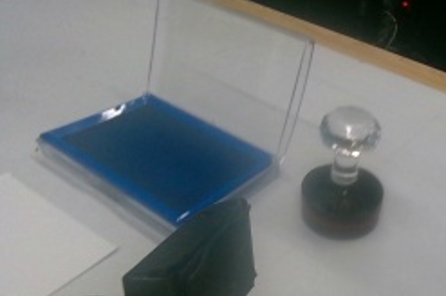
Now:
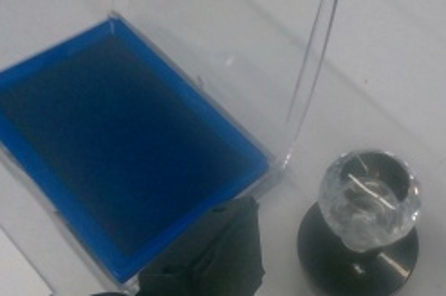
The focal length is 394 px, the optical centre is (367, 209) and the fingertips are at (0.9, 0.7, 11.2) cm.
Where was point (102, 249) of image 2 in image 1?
[159, 209]
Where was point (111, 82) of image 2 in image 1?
[149, 127]
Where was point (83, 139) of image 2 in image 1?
[135, 156]
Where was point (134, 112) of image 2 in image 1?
[168, 141]
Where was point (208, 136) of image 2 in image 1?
[224, 149]
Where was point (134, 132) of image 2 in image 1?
[170, 151]
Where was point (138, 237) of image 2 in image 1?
[183, 201]
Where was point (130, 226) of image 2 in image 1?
[178, 196]
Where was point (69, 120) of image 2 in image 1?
[122, 147]
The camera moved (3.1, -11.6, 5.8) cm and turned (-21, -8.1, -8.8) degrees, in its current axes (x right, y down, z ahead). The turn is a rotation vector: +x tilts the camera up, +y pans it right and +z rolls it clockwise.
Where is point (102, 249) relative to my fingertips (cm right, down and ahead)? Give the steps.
Match in image 1: (159, 209)
Lens distortion: small
Without the rotation = (159, 209) rotated by (21, 8.1, 8.8) degrees = (226, 34)
Shift in y = 34 - 249 = -215 px
Pixels from centre = 34 - 209 = -175 px
Depth = (focal length × move down - pixels from centre × move ahead) / shift = (394 × (-11.6) - (-175) × 5.8) / (-215) = (-4570.4 - (-1015)) / (-215) = -3555.4 / (-215) = 16.5 cm
Right of the camera = (x - centre x) × depth / focal length = (102 - 367) × 16.5 / 394 = -11.1 cm
Down from the camera = (y - centre y) × depth / focal length = (249 - 209) × 16.5 / 394 = 1.7 cm
From the fingertips = (right, down, depth) - fingertips = (-11.1, 1.7, 16.5) - (0.9, 0.7, 11.2) = (-12.0, 1.0, 5.3) cm
Would the fingertips close on that exact spot? no
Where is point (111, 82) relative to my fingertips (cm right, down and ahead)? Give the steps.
Match in image 1: (149, 127)
Lens distortion: small
Without the rotation = (149, 127) rotated by (21, 8.1, 8.8) degrees = (215, -66)
Shift in y = -66 - 82 = -148 px
Pixels from centre = -66 - 209 = -275 px
Depth = (focal length × move down - pixels from centre × move ahead) / shift = (394 × (-11.6) - (-275) × 5.8) / (-148) = (-4570.4 - (-1595)) / (-148) = -2975.4 / (-148) = 20.1 cm
Right of the camera ≈ -13.2 cm
Down from the camera ≈ -6.6 cm
From the fingertips = (right, down, depth) - fingertips = (-13.2, -6.6, 20.1) - (0.9, 0.7, 11.2) = (-14.1, -7.3, 8.9) cm
Would the fingertips close on that exact spot? no
